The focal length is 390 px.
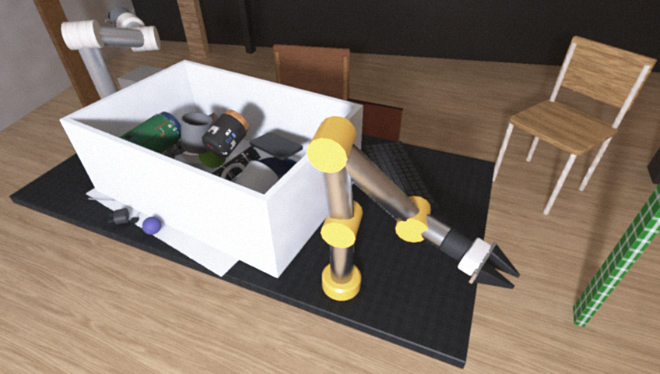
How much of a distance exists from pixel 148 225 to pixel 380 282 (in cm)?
54.6

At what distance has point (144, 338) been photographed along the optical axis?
1728mm

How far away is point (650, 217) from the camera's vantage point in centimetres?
133.8

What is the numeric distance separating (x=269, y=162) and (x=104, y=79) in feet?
1.642

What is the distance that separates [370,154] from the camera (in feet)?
3.765

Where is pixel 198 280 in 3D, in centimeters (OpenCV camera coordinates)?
(-66.4, 47.1, 196.5)

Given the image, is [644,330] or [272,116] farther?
[644,330]

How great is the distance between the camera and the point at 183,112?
122.2cm

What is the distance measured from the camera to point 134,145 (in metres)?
0.829

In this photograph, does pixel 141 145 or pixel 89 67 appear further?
pixel 89 67

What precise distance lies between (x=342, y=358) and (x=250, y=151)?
1078mm

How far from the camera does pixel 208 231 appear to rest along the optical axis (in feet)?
2.846

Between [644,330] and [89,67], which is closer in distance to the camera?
[89,67]

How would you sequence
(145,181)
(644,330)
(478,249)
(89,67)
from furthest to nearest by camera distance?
(644,330) > (89,67) > (145,181) > (478,249)

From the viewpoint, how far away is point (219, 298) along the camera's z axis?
1.880 m

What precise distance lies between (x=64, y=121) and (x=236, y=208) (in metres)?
0.510

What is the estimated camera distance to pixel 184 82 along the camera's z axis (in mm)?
1188

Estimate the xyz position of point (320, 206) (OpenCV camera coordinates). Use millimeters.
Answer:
(-23, 47, 914)

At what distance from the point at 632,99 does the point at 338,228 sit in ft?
7.125

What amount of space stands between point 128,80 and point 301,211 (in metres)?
1.801

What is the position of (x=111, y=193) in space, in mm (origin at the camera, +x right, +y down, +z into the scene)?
(-573, 17, 1018)

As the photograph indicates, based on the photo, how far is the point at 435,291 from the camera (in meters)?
0.805

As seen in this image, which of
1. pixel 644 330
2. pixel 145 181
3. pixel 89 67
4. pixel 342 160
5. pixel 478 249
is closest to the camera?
pixel 342 160
